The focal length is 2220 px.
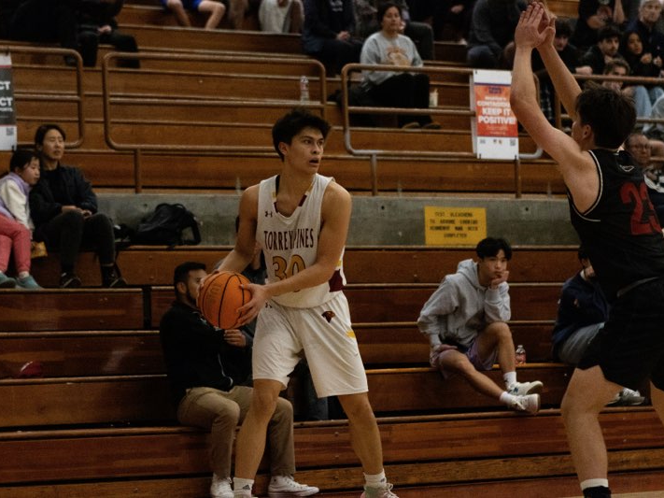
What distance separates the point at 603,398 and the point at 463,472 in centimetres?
394

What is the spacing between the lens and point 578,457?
8835 mm

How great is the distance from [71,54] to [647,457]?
5.11m

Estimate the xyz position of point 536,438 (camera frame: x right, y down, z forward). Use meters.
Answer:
(1.21, 1.12, 13.10)

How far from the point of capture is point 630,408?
13.6 meters

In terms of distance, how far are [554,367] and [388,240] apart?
2.92 m

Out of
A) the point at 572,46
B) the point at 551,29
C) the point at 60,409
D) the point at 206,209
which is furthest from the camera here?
the point at 572,46

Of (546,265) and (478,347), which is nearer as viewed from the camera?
(478,347)

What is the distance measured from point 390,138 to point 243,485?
8513mm

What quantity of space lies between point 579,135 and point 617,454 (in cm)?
457

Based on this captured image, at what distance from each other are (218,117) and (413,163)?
1.85 meters

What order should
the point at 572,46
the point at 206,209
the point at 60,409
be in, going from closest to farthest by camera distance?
the point at 60,409, the point at 206,209, the point at 572,46

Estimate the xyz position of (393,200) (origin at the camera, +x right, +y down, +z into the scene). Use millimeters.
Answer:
(465, -367, 16744)

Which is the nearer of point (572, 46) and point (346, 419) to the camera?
point (346, 419)

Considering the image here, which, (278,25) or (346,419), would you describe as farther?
(278,25)

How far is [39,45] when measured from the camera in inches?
745

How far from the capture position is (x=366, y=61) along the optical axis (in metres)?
19.2

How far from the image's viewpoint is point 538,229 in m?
17.5

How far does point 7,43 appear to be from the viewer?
729 inches

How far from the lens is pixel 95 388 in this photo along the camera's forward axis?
12364 millimetres

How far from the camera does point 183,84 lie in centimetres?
1925

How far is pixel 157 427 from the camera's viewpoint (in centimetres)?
1215

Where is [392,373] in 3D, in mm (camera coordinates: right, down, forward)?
(366, 749, 13376)
